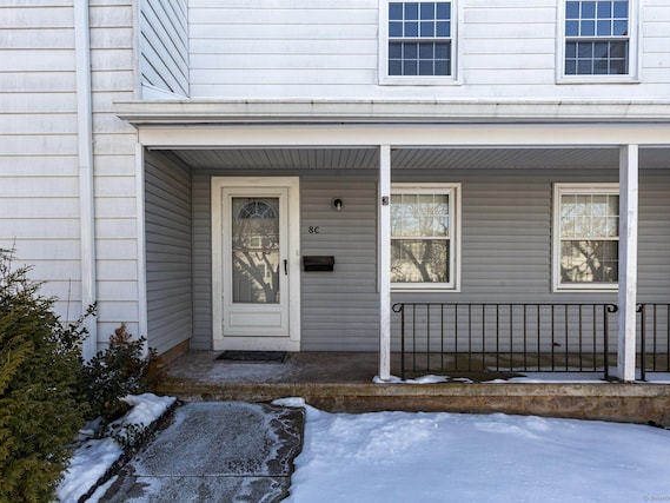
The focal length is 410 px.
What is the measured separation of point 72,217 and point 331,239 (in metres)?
2.71

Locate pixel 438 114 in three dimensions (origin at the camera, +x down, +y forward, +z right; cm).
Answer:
(-113, 338, 86)

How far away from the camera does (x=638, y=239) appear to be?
510 cm

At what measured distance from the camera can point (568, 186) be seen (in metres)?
5.06

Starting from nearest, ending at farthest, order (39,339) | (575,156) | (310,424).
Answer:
1. (39,339)
2. (310,424)
3. (575,156)

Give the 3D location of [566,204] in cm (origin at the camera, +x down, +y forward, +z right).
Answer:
(-59, 514, 293)

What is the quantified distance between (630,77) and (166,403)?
624 centimetres

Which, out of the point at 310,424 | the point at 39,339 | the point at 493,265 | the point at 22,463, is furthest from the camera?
the point at 493,265

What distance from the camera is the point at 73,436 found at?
7.69 feet

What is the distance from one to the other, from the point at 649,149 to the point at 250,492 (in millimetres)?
4550

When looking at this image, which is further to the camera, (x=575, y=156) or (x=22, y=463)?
(x=575, y=156)

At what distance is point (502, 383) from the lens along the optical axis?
3655mm

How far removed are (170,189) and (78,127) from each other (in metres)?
0.99

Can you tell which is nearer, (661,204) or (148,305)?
(148,305)

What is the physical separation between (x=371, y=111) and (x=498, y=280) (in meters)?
2.91

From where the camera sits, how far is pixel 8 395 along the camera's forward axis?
2025mm

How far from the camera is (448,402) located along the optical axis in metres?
3.65

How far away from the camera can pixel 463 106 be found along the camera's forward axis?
3363 mm

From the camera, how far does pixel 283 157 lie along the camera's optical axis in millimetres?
4479

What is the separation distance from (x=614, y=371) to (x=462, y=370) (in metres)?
1.38

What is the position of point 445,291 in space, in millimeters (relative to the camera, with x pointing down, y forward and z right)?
(501, 5099, 1385)

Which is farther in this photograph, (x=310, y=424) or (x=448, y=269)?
(x=448, y=269)

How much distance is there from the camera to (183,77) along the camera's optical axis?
4738 mm
